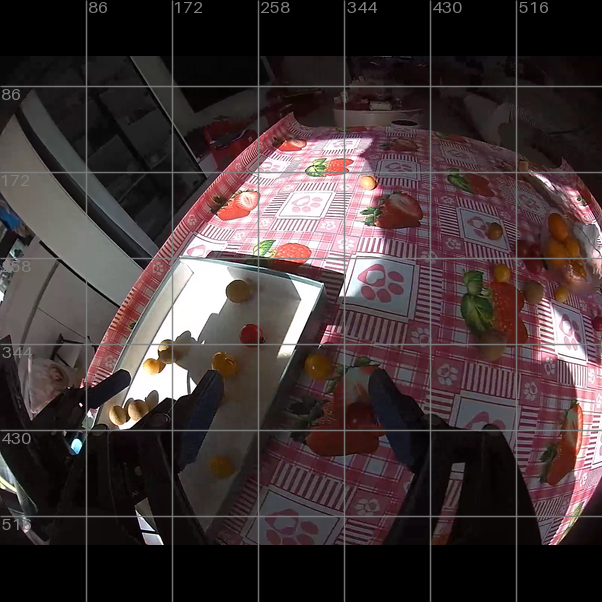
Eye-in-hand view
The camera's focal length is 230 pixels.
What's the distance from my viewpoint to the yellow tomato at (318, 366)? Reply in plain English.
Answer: About 0.175 m.
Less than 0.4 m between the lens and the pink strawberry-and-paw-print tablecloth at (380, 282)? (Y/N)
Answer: Y
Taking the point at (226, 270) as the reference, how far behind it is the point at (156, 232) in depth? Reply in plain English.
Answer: My estimate is 1.259 m.
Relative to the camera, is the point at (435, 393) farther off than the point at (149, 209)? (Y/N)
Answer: N
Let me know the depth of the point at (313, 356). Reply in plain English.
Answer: About 0.178 m.
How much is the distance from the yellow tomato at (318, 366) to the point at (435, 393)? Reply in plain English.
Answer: The distance is about 0.099 m.
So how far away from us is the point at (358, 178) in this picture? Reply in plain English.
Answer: Estimated at 0.309 m.
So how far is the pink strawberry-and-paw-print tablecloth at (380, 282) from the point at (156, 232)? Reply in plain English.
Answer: Somewhere around 1.847 m.
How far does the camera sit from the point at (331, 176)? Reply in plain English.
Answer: Close to 0.329 m.
